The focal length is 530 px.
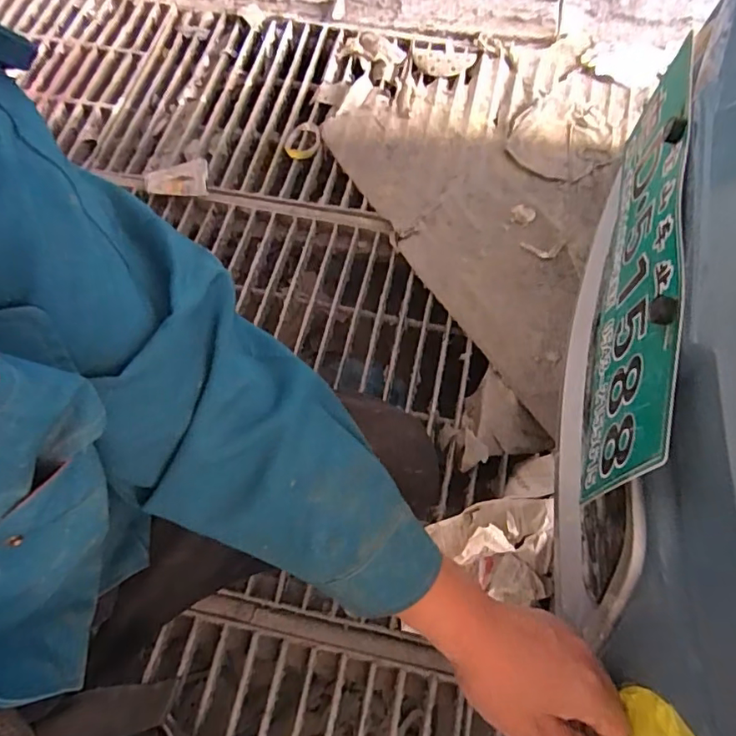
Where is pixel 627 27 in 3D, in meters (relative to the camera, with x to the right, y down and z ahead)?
(0.618, -0.805, 1.304)

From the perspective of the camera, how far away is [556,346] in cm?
90.9

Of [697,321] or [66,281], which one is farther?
[697,321]

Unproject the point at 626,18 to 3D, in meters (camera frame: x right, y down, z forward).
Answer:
(0.624, -0.838, 1.324)

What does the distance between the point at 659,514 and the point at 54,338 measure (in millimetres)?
385

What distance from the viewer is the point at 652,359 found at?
39.0cm

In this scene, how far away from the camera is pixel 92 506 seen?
0.258 metres

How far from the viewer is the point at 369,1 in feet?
4.468

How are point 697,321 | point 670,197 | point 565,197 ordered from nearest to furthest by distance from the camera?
point 697,321 → point 670,197 → point 565,197

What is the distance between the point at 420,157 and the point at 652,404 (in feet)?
2.861

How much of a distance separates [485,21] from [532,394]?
96.3cm

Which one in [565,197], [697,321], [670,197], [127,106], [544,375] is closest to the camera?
[697,321]

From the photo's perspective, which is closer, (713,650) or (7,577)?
(7,577)

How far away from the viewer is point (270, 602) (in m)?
0.724

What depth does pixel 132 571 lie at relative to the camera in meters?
0.364

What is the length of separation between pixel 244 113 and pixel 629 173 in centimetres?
93.1

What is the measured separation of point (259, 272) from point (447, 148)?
0.473 metres

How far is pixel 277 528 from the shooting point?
33.0 centimetres

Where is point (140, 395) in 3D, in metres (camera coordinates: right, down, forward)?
(-0.113, 0.015, 0.263)

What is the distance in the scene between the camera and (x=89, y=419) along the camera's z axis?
212mm

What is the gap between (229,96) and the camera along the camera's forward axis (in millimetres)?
1237

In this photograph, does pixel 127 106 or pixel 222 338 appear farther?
pixel 127 106

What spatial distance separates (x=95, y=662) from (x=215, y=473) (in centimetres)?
17.4
